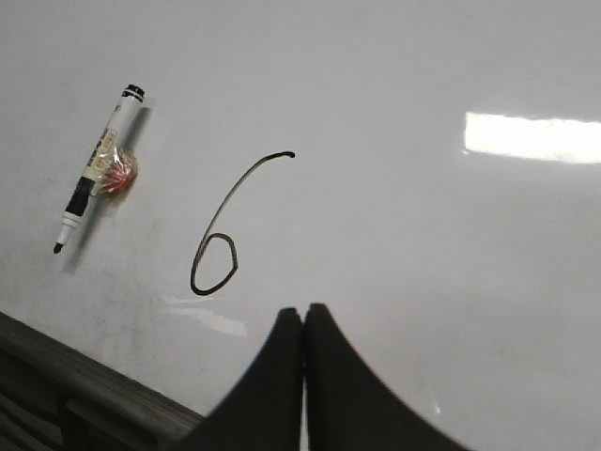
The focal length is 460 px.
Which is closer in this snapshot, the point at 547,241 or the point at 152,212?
the point at 547,241

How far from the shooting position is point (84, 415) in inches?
12.43

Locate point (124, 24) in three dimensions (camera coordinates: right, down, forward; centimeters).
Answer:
(-17.0, -18.0, 43.9)

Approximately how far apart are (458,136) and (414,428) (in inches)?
8.95

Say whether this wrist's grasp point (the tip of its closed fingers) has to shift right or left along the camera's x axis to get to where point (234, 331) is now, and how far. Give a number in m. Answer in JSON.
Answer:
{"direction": "left", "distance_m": 0.044}

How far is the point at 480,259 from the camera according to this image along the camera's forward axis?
0.239 m

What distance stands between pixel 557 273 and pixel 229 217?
19.6cm

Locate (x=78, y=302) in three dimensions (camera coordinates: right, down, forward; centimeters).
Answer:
(-16.7, 6.4, 34.3)

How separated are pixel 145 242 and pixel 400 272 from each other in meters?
0.188

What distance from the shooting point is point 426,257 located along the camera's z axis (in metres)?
0.250

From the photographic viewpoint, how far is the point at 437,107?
277 millimetres

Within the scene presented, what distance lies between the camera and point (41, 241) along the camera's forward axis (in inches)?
15.09

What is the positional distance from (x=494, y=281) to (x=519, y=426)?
6.6 cm

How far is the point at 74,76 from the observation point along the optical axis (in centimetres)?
44.7

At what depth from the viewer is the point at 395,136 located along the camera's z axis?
281mm

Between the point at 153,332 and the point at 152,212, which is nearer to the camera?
the point at 153,332

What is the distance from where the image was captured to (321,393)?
0.076m

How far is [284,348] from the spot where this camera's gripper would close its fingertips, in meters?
0.028

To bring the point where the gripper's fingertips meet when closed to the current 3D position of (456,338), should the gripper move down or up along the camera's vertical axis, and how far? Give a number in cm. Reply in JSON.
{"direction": "down", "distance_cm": 3.0}

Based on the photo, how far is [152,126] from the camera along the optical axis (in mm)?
375

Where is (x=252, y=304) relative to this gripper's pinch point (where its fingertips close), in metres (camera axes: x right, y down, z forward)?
(-0.033, 0.023, 0.166)

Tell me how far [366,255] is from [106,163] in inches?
8.40

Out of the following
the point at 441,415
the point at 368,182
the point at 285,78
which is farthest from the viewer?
the point at 285,78

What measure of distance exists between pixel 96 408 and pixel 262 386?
0.918 ft

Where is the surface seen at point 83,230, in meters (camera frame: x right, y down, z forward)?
(-0.176, 0.012, 0.368)

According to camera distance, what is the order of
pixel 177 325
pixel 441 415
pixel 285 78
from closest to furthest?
1. pixel 441 415
2. pixel 177 325
3. pixel 285 78

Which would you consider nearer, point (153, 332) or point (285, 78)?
point (153, 332)
